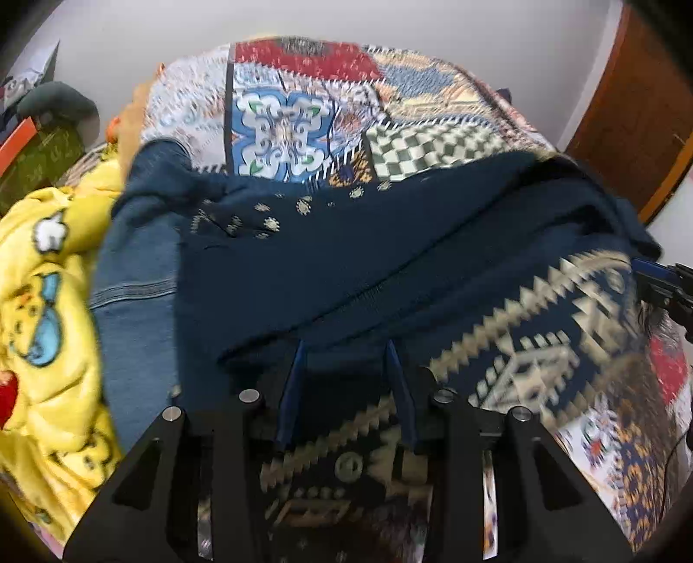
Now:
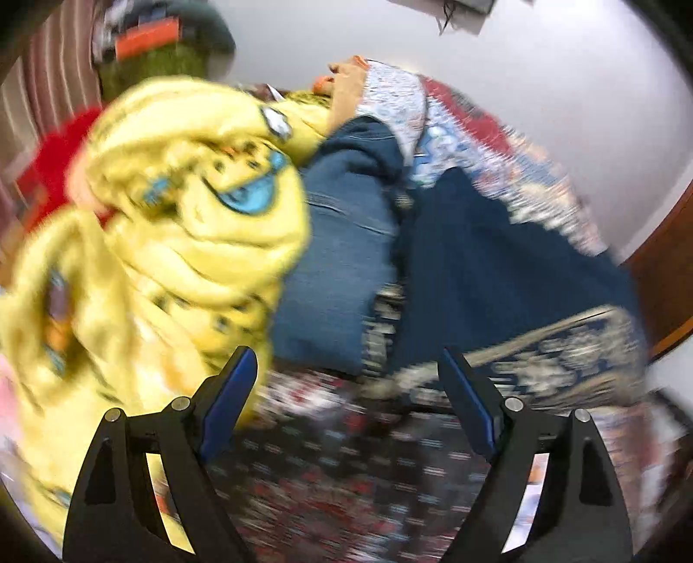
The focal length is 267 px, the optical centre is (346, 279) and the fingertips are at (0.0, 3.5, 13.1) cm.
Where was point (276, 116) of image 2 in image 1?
[47, 226]
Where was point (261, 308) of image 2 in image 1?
[102, 439]
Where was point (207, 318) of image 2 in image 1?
[79, 459]
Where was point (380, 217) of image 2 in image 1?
[173, 270]
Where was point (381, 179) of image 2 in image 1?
[177, 210]
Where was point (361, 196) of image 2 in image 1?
[150, 255]
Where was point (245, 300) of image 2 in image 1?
[87, 438]
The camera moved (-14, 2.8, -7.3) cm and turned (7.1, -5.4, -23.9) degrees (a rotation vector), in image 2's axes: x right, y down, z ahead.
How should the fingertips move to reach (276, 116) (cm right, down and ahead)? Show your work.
Same point in image 1: (47, 226)
Lens distortion: too large to triangulate
Estimated depth ≈ 21.3 cm
Right of the camera ≈ -6.7 cm
Down from the camera ≈ -15.6 cm
Offset = (right, down, depth) − fingertips = (-6.7, -15.6, 21.3) − (0.0, 3.5, 13.1) = (-6.7, -19.1, 8.2) cm
Between the fingers? no
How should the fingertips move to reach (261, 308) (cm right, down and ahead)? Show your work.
Same point in image 1: (102, 439)
Lens distortion: too large to triangulate
Estimated depth ≈ 18.3 cm
Right of the camera ≈ -6.1 cm
Down from the camera ≈ 2.1 cm
Offset = (right, down, depth) − fingertips = (-6.1, 2.1, 18.3) − (0.0, 3.5, 13.1) = (-6.1, -1.4, 5.2) cm
Between the fingers? no
